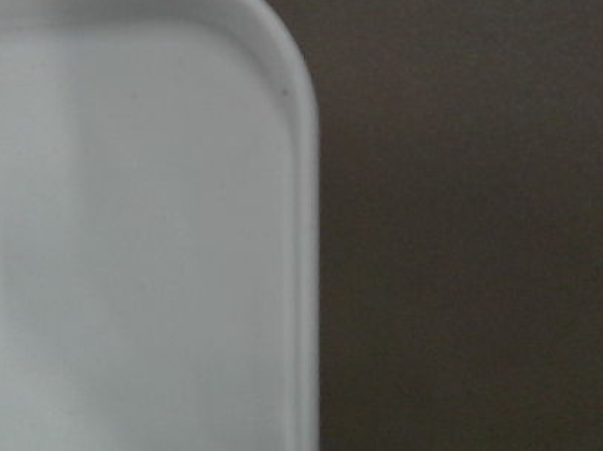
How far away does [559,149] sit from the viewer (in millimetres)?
180

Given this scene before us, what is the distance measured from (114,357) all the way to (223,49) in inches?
3.49

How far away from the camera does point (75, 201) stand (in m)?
0.18

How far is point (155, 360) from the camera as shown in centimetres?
18.4

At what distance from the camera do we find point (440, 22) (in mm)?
182

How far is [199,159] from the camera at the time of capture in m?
0.18

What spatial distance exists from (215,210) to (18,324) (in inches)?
2.51

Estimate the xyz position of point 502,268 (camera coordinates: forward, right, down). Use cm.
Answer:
(18.7, 5.3, 1.2)

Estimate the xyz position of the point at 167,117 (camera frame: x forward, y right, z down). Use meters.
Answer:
(0.179, -0.036, -0.029)

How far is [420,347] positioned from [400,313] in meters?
0.01

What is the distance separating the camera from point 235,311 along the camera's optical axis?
0.603 ft

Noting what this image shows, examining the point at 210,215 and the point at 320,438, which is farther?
the point at 320,438

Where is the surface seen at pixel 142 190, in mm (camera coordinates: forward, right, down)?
(180, -43, -9)

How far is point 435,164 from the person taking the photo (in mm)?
187

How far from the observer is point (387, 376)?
19.8cm

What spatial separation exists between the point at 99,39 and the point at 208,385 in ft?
0.32

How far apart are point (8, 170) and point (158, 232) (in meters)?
0.04

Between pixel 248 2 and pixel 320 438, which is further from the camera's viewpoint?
pixel 320 438

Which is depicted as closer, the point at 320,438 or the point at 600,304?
the point at 600,304

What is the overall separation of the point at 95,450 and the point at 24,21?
0.390 ft

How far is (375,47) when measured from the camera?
7.35 inches
